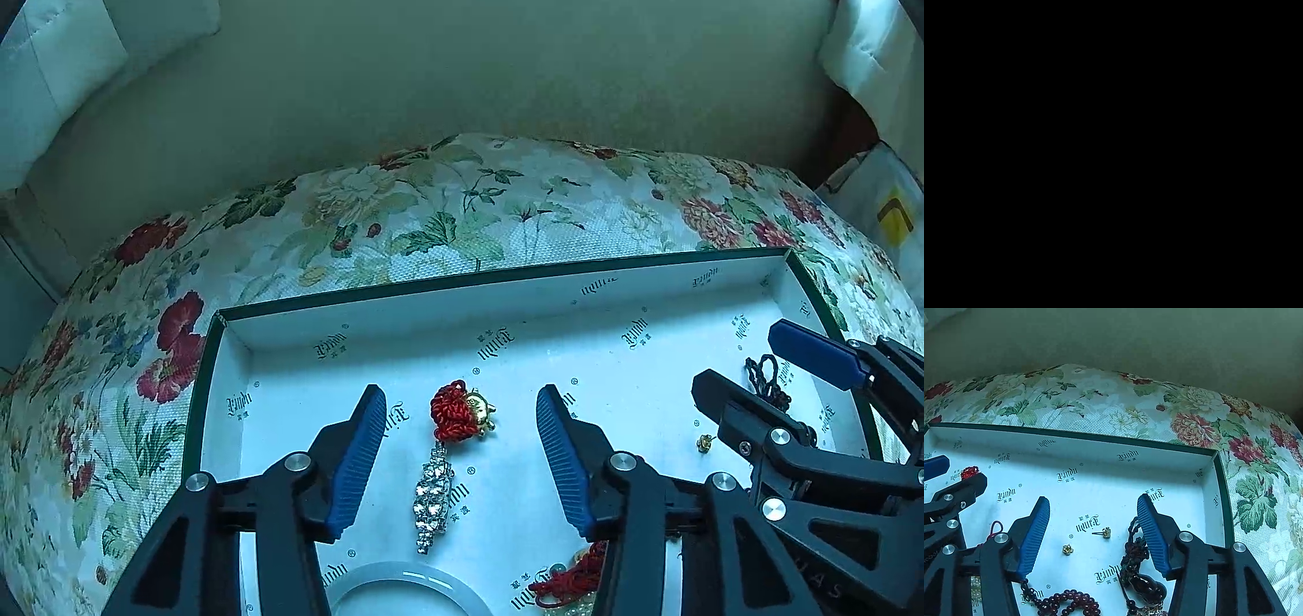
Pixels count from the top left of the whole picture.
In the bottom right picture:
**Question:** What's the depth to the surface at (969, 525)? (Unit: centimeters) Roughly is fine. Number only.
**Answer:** 13

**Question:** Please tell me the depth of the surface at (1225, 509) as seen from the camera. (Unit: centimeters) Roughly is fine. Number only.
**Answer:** 12

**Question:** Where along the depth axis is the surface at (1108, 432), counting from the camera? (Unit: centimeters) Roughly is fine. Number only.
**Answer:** 21

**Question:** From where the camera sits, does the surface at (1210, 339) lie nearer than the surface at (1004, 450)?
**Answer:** No.

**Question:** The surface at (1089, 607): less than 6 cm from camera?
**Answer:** No.

